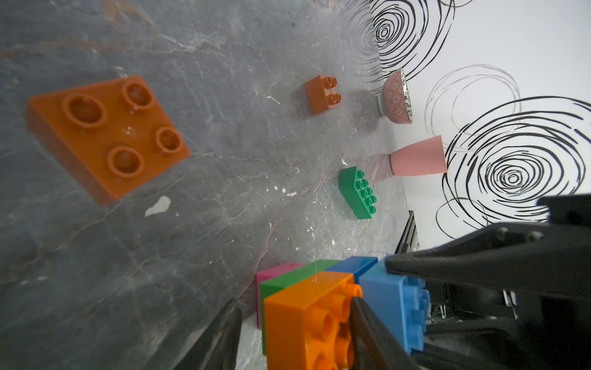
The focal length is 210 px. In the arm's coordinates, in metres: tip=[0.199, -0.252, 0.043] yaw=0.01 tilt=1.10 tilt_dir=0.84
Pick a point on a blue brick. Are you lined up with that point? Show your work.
Blue brick: at (397, 297)
Where the gripper would land if it went straight down: (293, 304)
Gap right in the picture ≈ 0.026 m
Gap up in the picture ≈ 0.004 m
Picture right, in the arm's axes = (cos(yaw), sin(yaw)) = (cos(0.01), sin(0.01)) = (1.000, 0.010)
Picture up, in the arm's axes = (-sin(yaw), cos(yaw)) = (-0.010, 1.000)
Move = gap right * picture right + gap up * picture up = 0.026 * (1.000, 0.010) + 0.004 * (-0.010, 1.000) = (0.026, 0.004) m
New position = tip + move = (0.199, -0.252) + (0.026, 0.004) = (0.225, -0.248) m
Distance to move = sqrt(0.026^2 + 0.004^2) = 0.026 m
Lined up (within 0.02 m)? 0.026 >= 0.02, so no
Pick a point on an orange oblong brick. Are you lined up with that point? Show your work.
Orange oblong brick: at (103, 125)
Where the gripper would land if it went straight down: (293, 304)
Gap right in the picture ≈ -0.073 m
Gap up in the picture ≈ 0.060 m
Picture right, in the arm's axes = (cos(yaw), sin(yaw)) = (cos(0.01), sin(0.01)) = (1.000, 0.010)
Picture up, in the arm's axes = (-sin(yaw), cos(yaw)) = (-0.010, 1.000)
Move = gap right * picture right + gap up * picture up = -0.073 * (1.000, 0.010) + 0.060 * (-0.010, 1.000) = (-0.074, 0.059) m
New position = tip + move = (0.199, -0.252) + (-0.074, 0.059) = (0.125, -0.193) m
Distance to move = sqrt((-0.074)^2 + 0.059^2) = 0.095 m
Lined up (within 0.02 m)? 0.095 >= 0.02, so no
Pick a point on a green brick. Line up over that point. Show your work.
Green brick: at (355, 190)
Where the gripper would land if it went straight down: (293, 304)
Gap right in the picture ≈ 0.146 m
Gap up in the picture ≈ 0.082 m
Picture right, in the arm's axes = (cos(yaw), sin(yaw)) = (cos(0.01), sin(0.01)) = (1.000, 0.010)
Picture up, in the arm's axes = (-sin(yaw), cos(yaw)) = (-0.010, 1.000)
Move = gap right * picture right + gap up * picture up = 0.146 * (1.000, 0.010) + 0.082 * (-0.010, 1.000) = (0.145, 0.083) m
New position = tip + move = (0.199, -0.252) + (0.145, 0.083) = (0.344, -0.169) m
Distance to move = sqrt(0.145^2 + 0.083^2) = 0.167 m
Lined up already (within 0.02 m)? 0.167 >= 0.02, so no
